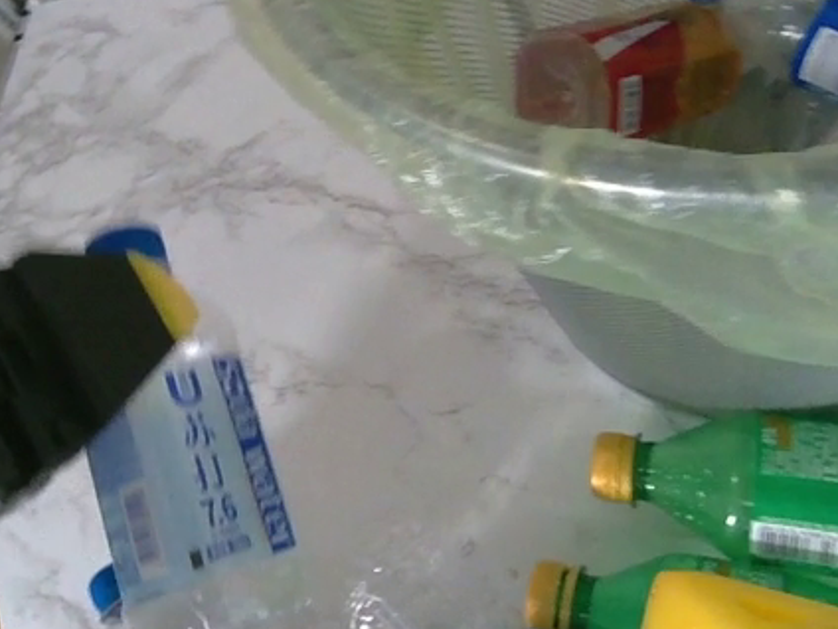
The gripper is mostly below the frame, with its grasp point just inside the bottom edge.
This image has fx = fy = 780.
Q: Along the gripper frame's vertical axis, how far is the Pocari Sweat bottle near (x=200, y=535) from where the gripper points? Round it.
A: down 11 centimetres
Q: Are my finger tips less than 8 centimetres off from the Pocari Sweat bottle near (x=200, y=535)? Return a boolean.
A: false
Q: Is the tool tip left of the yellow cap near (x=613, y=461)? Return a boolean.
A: true
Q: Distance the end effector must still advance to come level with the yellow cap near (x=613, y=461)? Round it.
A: approx. 21 centimetres
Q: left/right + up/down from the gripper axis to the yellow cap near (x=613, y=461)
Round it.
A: right 12 centimetres and down 13 centimetres
